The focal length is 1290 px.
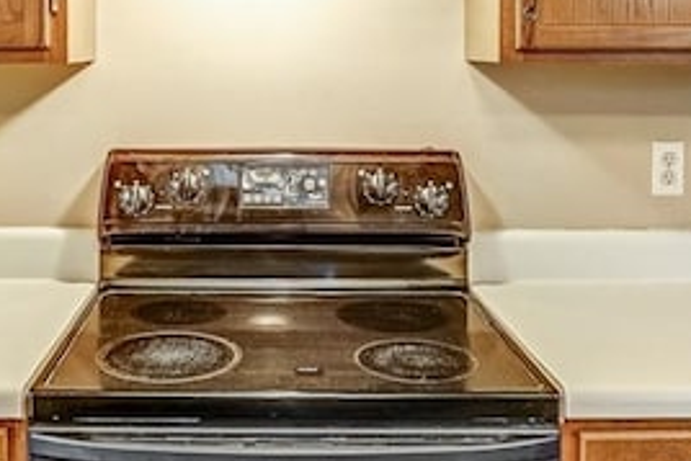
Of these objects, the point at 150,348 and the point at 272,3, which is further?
the point at 272,3

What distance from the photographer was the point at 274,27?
244cm

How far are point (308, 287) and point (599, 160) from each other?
0.61 meters

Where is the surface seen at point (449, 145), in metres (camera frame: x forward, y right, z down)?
(2.47, 0.20, -0.16)

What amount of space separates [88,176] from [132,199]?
0.14m

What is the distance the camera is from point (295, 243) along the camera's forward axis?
7.74 feet

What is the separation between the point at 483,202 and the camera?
8.13ft

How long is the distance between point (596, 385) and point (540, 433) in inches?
4.2

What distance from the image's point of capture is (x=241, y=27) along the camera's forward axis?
2439mm

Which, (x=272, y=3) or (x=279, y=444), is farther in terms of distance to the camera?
(x=272, y=3)

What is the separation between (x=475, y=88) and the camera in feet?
8.07

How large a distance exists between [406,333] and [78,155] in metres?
0.77

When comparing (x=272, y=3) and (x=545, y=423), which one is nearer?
(x=545, y=423)

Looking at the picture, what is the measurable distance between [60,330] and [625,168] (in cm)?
111

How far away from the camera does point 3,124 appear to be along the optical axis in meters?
2.44

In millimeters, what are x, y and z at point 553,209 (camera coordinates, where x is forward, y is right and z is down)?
(2488, 397, -40)

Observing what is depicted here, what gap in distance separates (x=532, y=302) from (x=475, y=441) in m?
0.62

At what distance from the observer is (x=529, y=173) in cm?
248

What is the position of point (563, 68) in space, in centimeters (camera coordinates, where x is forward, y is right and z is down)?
(247, 41, -31)

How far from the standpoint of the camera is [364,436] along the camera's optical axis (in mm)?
1717

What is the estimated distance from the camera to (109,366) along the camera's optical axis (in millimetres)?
1846
